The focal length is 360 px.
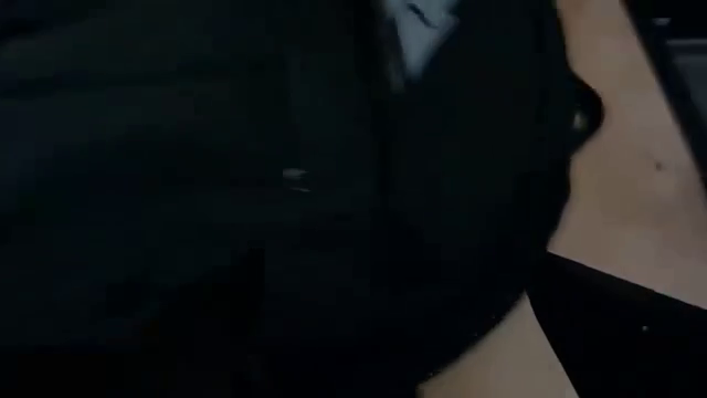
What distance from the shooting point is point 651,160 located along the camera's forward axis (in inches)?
10.67

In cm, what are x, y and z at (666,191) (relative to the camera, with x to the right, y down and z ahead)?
(22.7, -0.8, 25.8)

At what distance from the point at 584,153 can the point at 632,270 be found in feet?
0.312

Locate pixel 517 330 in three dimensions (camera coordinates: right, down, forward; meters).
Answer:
(0.102, 0.081, 0.224)

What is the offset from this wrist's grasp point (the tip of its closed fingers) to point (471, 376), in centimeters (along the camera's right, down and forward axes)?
(6.0, 8.6, 10.5)

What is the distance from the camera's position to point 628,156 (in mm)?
275

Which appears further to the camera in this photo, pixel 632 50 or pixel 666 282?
pixel 632 50

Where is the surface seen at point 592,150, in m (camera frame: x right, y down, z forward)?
(0.187, -0.041, 0.280)

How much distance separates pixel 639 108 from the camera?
295mm

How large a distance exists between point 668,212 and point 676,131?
0.079 metres

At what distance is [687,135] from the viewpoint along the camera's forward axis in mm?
278

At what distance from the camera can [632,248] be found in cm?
24.2

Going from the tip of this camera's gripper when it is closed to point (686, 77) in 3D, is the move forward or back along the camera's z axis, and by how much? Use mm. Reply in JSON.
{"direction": "forward", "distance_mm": 194}

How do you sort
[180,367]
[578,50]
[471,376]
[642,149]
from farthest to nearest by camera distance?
[578,50] > [642,149] > [471,376] > [180,367]

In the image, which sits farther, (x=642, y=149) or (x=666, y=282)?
(x=642, y=149)

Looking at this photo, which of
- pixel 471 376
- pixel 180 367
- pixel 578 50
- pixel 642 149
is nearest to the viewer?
pixel 180 367

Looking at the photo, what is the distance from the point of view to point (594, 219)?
9.99 inches

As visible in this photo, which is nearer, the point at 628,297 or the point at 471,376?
the point at 628,297

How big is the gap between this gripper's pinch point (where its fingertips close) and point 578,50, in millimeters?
340

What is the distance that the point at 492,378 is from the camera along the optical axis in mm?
213

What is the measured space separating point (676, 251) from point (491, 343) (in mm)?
143

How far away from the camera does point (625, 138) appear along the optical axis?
0.282 meters

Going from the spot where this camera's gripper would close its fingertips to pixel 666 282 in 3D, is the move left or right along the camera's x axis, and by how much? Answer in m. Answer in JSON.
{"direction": "right", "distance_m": 0.191}

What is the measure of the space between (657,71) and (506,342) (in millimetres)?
279

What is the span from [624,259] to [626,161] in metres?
0.082

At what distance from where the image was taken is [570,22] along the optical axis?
13.83 inches

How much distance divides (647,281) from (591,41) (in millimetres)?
233
